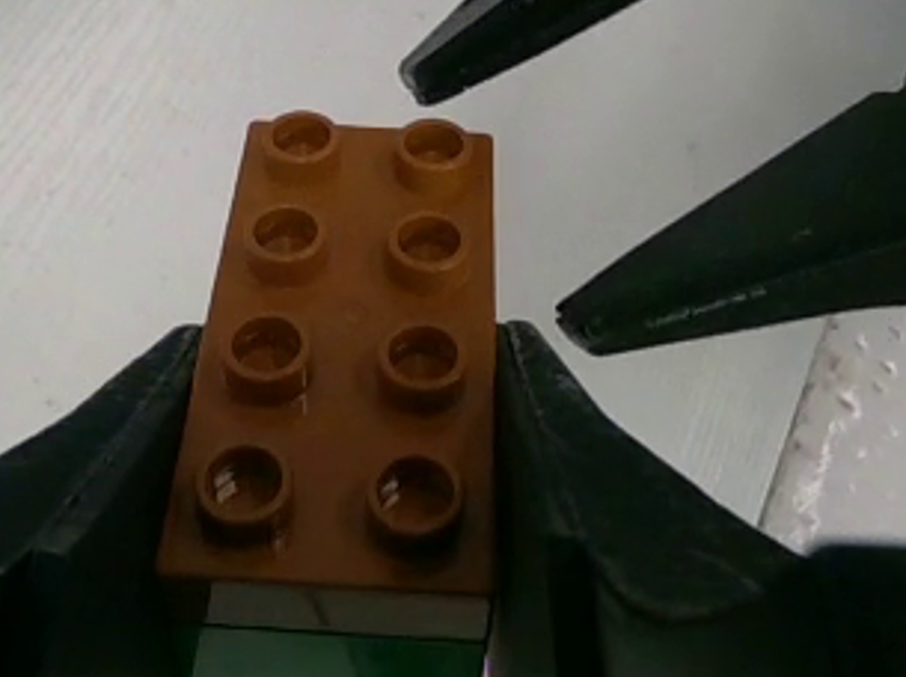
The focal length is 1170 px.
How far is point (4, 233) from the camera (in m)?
0.352
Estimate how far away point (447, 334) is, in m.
0.119
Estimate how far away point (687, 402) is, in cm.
45.2
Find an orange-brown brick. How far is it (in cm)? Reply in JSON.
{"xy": [334, 488], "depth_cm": 10.9}
